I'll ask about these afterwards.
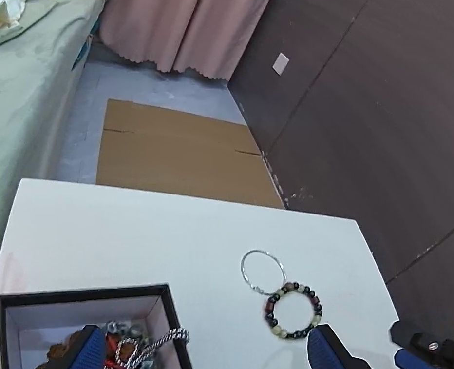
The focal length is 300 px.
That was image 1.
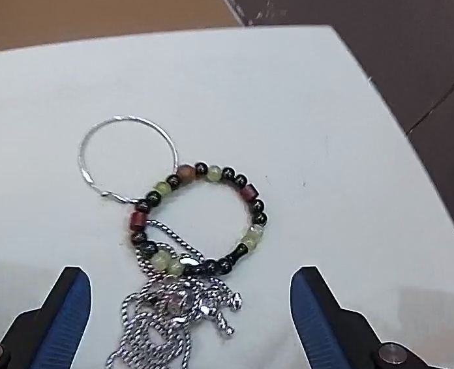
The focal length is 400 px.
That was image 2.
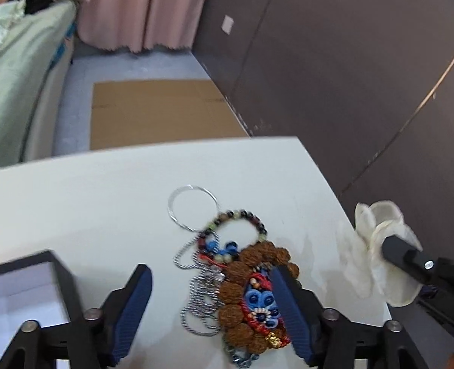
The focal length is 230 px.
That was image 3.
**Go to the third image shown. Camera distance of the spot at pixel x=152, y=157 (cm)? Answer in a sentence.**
The depth of the spot at pixel x=152, y=157 is 24.4 centimeters.

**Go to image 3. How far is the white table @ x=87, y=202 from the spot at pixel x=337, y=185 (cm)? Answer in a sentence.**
A straight line from the white table @ x=87, y=202 to the spot at pixel x=337, y=185 would be 67.3 centimeters long.

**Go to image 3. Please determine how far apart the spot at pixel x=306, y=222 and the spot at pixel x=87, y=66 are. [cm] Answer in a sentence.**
As the crow flies, the spot at pixel x=306, y=222 to the spot at pixel x=87, y=66 is 146.2 centimeters.

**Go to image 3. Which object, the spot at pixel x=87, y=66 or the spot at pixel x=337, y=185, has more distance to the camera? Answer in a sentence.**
Of the spot at pixel x=87, y=66 and the spot at pixel x=337, y=185, the one sitting further away is the spot at pixel x=87, y=66.

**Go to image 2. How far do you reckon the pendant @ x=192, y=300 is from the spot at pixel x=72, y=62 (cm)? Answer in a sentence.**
A straight line from the pendant @ x=192, y=300 to the spot at pixel x=72, y=62 would be 15.0 centimeters long.

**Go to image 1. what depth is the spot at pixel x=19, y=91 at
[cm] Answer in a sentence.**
As far as I can tell, the spot at pixel x=19, y=91 is 34.8 centimeters from the camera.

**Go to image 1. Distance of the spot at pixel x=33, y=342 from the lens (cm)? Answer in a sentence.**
The camera's distance to the spot at pixel x=33, y=342 comes out to 14.9 centimeters.

